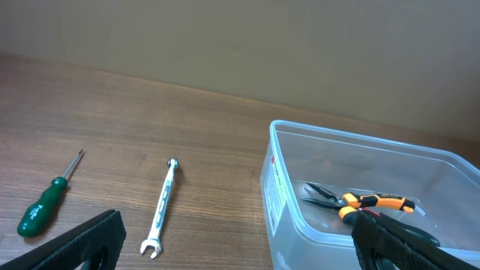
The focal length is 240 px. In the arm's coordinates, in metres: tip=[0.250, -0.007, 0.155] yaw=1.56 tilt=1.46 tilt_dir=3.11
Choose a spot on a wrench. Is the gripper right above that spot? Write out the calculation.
Wrench: pixel (152, 242)
Going straight down, the gripper lands: below the image
Gap right in the image ≈ -0.055 m
Gap up in the image ≈ 0.087 m
Image right, in the arm's axes = (cos(yaw), sin(yaw)) = (cos(1.56), sin(1.56)) = (0.011, 1.000)
Image up, in the arm's axes = (-sin(yaw), cos(yaw)) = (-1.000, 0.011)
Move = gap right * image right + gap up * image up = -0.055 * (0.011, 1.000) + 0.087 * (-1.000, 0.011) = (-0.088, -0.054) m
Target = tip + move = (0.250, -0.007) + (-0.088, -0.054) = (0.162, -0.061) m
Length of the move = sqrt((-0.088)^2 + (-0.054)^2) = 0.103 m
Lined up (within 0.02 m)? 0.103 >= 0.02, so no
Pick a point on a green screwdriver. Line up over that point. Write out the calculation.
Green screwdriver: pixel (39, 213)
Going straight down, the gripper lands: below the image
Gap right in the image ≈ -0.170 m
Gap up in the image ≈ 0.098 m
Image right, in the arm's axes = (cos(yaw), sin(yaw)) = (cos(1.56), sin(1.56)) = (0.011, 1.000)
Image up, in the arm's axes = (-sin(yaw), cos(yaw)) = (-1.000, 0.011)
Move = gap right * image right + gap up * image up = -0.170 * (0.011, 1.000) + 0.098 * (-1.000, 0.011) = (-0.100, -0.169) m
Target = tip + move = (0.250, -0.007) + (-0.100, -0.169) = (0.150, -0.176) m
Length of the move = sqrt((-0.100)^2 + (-0.169)^2) = 0.196 m
Lined up to begin with (within 0.02 m)? 0.196 >= 0.02, so no
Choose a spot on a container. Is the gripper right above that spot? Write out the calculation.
Container: pixel (362, 164)
Going straight down, the gripper lands: below the image
Gap right in the image ≈ 0.219 m
Gap up in the image ≈ 0.233 m
Image right, in the arm's axes = (cos(yaw), sin(yaw)) = (cos(1.56), sin(1.56)) = (0.011, 1.000)
Image up, in the arm's axes = (-sin(yaw), cos(yaw)) = (-1.000, 0.011)
Move = gap right * image right + gap up * image up = 0.219 * (0.011, 1.000) + 0.233 * (-1.000, 0.011) = (-0.231, 0.222) m
Target = tip + move = (0.250, -0.007) + (-0.231, 0.222) = (0.019, 0.215) m
Length of the move = sqrt((-0.231)^2 + 0.222^2) = 0.320 m
Lined up (within 0.02 m)? 0.320 >= 0.02, so no
